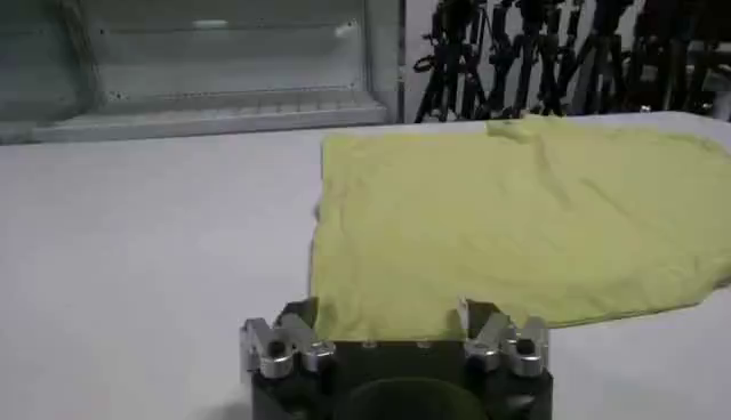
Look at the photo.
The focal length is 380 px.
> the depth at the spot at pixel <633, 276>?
Its depth is about 26.6 cm.
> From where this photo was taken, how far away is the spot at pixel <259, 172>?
It's about 48.1 cm away.
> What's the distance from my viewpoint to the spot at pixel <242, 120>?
Its depth is about 101.8 cm.
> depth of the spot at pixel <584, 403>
Approximately 18.7 cm.
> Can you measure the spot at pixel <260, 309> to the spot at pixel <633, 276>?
Estimated: 26.3 cm.
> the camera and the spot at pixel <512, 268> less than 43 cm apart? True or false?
True
